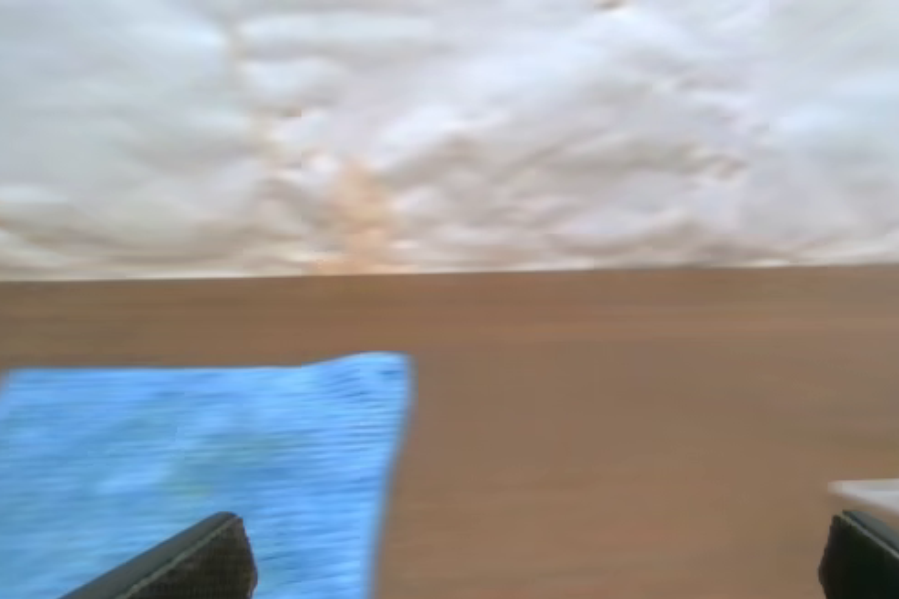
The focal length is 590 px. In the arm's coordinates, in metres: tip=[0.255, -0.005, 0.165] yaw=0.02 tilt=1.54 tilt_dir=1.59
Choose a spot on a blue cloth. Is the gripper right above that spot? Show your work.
Blue cloth: pixel (103, 455)
Where the gripper would land: below the picture
Gap right in the picture ≈ -0.279 m
Gap up in the picture ≈ 0.204 m
Picture right, in the arm's axes = (cos(yaw), sin(yaw)) = (cos(0.02), sin(0.02)) = (1.000, 0.020)
Picture up, in the arm's axes = (-sin(yaw), cos(yaw)) = (-0.020, 1.000)
Move = gap right × picture right + gap up × picture up = -0.279 × (1.000, 0.020) + 0.204 × (-0.020, 1.000) = (-0.283, 0.198) m
New position = tip + move = (0.255, -0.005) + (-0.283, 0.198) = (-0.028, 0.193) m
Distance to move = √((-0.283)² + 0.198²) = 0.345 m
Lined up (within 0.02 m)? 0.345 ≥ 0.02, so no
